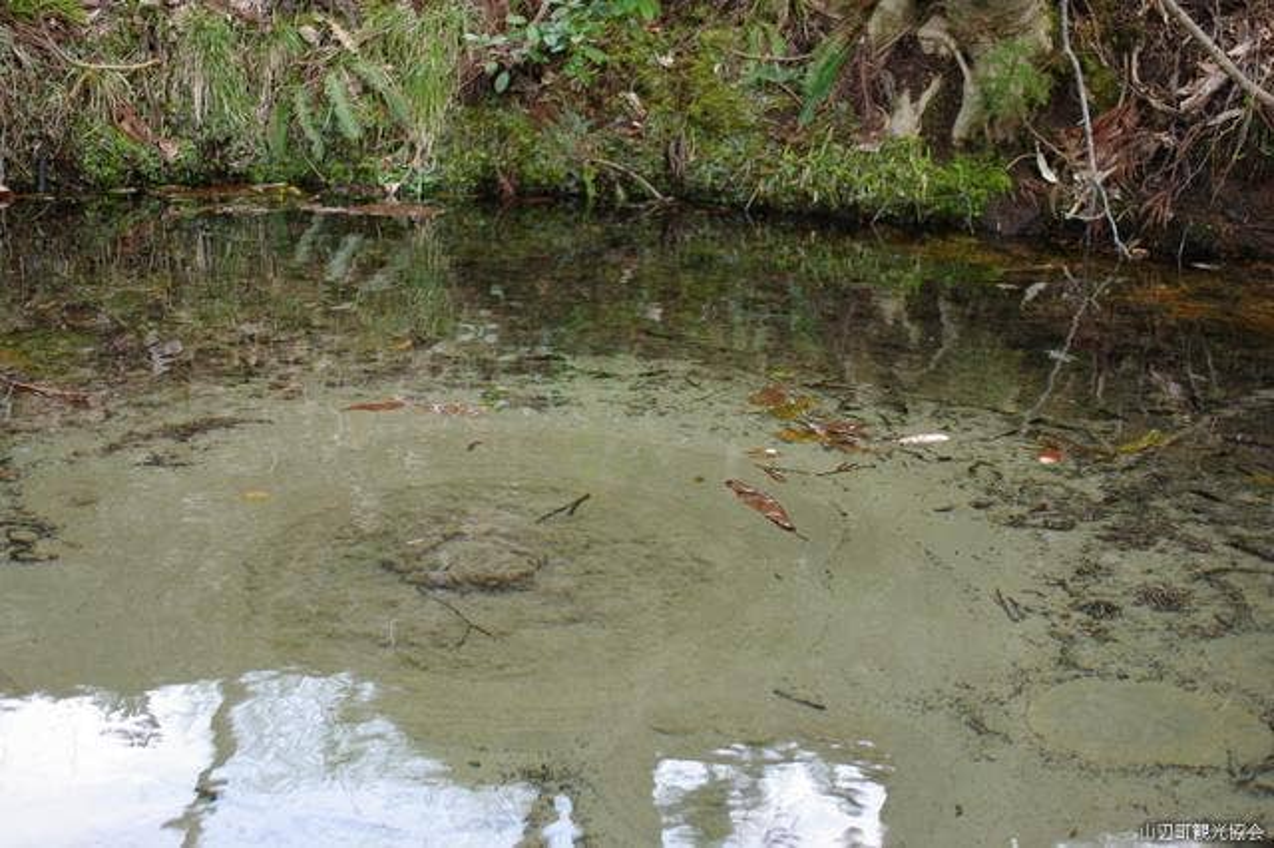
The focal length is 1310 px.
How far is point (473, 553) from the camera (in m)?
2.688
